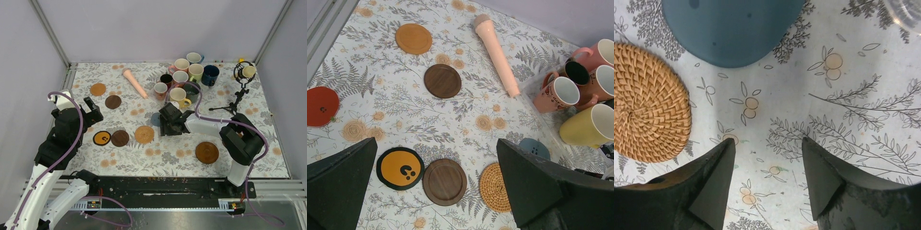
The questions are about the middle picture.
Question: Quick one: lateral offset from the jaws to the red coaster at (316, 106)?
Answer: About 9.3 in to the left, I think.

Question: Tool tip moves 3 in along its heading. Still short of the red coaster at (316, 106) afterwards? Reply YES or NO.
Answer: YES.

